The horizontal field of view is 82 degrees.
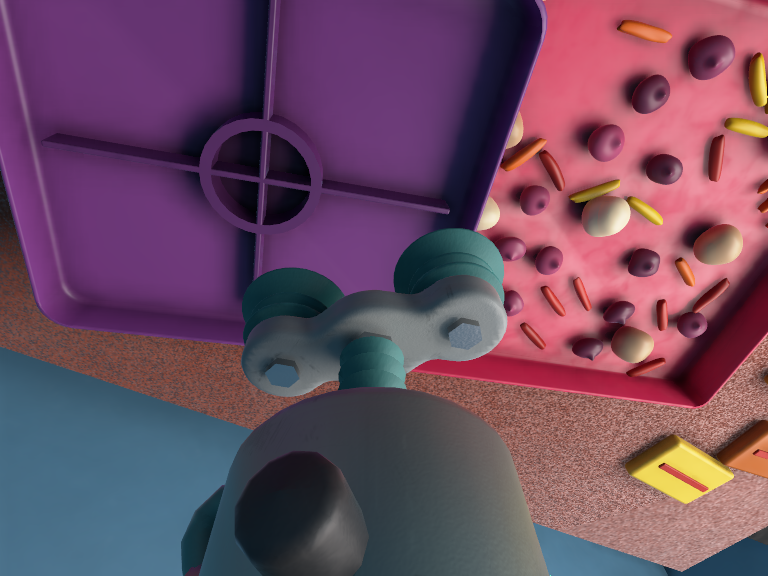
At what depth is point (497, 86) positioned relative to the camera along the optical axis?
1.311ft

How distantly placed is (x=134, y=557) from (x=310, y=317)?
0.934 m

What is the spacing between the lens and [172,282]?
48.5 cm

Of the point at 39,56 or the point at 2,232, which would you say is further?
the point at 2,232

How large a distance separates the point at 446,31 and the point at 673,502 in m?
0.994

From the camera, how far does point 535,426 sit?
29.55 inches

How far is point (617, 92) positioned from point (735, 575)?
172.0 centimetres

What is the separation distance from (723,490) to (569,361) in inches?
21.32

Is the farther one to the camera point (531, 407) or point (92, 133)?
point (531, 407)

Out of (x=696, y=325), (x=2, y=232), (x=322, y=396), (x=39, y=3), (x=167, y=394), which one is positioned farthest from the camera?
(x=167, y=394)

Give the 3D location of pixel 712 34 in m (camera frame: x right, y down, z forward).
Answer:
(0.320, -0.247, 0.428)

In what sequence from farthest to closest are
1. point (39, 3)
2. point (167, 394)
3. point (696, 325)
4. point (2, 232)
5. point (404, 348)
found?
point (167, 394) → point (696, 325) → point (2, 232) → point (39, 3) → point (404, 348)

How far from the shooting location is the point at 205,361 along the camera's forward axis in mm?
645

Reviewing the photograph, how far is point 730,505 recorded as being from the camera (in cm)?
90.8

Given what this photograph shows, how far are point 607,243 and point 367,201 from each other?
1.036 ft

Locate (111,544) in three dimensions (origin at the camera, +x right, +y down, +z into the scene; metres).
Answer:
(-0.491, 0.462, 0.791)

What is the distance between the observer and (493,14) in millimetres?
368

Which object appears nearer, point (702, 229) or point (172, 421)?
point (702, 229)

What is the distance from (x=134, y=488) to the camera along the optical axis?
87.9 cm

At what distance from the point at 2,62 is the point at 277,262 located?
27.4 centimetres

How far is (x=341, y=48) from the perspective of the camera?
373 millimetres

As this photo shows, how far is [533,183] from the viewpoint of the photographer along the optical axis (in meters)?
0.505

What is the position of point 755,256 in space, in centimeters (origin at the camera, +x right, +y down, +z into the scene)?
(48.2, -4.1, 57.0)
